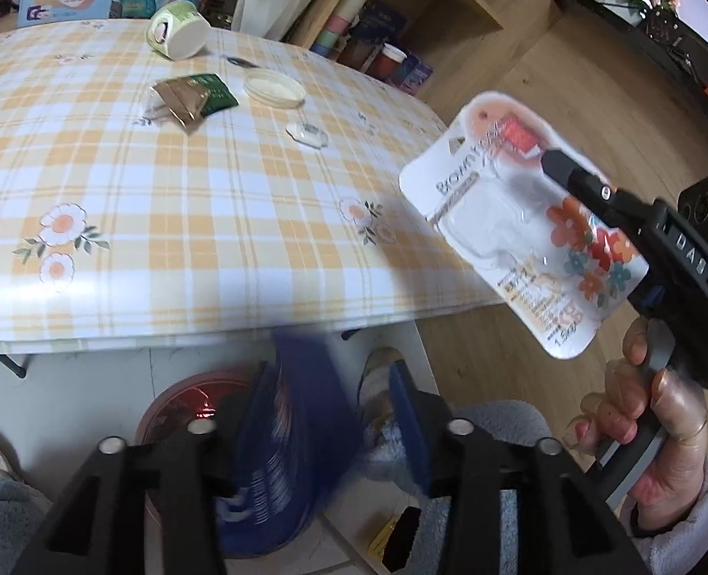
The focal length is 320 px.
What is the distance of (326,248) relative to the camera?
266 mm

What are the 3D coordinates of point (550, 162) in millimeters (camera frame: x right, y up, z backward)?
(106, 66, -135)

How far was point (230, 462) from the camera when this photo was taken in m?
0.064

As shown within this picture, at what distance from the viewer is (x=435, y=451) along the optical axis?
0.236ft

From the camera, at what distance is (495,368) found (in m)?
0.790

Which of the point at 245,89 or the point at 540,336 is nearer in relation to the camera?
the point at 540,336

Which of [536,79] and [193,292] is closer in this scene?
[193,292]

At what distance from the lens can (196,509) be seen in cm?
4.5

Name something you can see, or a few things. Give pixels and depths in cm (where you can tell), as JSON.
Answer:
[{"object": "blister pack", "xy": [522, 222], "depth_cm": 16.8}, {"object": "blue wrapper", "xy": [291, 437]}, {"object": "red bin", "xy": [189, 406]}]

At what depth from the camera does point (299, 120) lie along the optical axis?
0.354 m

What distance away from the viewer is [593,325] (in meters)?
0.149

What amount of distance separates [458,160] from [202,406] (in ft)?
1.346

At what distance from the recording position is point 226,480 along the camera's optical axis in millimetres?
59

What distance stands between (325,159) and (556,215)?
25.6 cm

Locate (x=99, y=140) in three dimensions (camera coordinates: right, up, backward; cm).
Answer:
(-21.8, 12.9, -18.4)

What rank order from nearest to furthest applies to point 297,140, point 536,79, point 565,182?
point 565,182 → point 297,140 → point 536,79

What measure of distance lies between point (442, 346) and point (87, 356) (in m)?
0.946

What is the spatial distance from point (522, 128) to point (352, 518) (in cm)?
79.0
